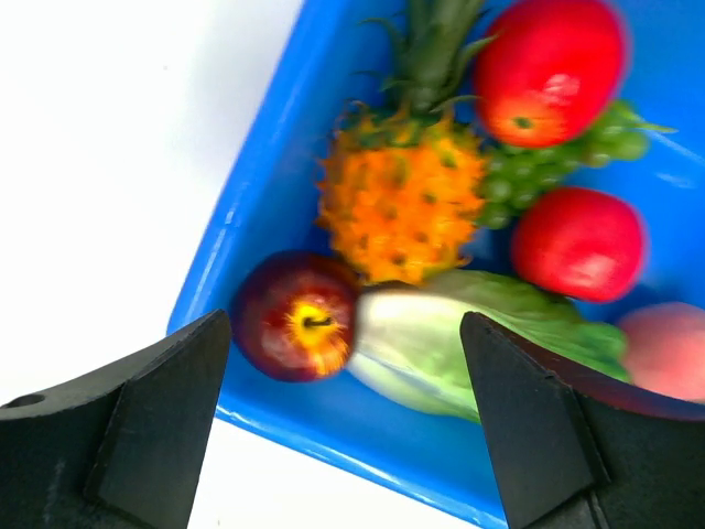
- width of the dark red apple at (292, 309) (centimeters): 6.6
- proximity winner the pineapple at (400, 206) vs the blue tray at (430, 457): pineapple
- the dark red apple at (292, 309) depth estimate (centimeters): 21.8
